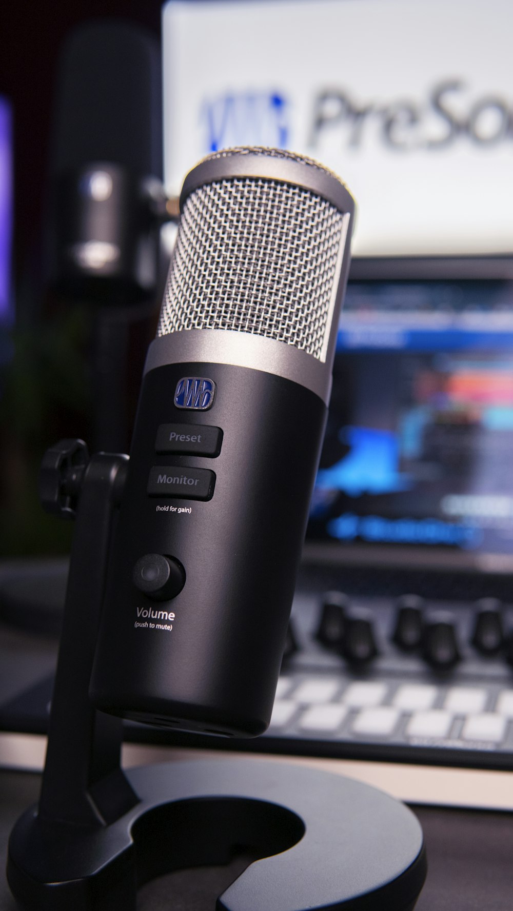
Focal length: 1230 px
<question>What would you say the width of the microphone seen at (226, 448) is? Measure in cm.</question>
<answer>5.6</answer>
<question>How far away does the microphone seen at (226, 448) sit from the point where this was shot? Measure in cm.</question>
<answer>36.7</answer>
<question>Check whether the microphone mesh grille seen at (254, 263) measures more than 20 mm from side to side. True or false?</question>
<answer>true</answer>
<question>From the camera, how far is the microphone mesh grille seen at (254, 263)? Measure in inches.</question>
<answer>15.1</answer>
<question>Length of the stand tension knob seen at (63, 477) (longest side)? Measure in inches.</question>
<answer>1.0</answer>
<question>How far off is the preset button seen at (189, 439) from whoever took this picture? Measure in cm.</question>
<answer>36.9</answer>
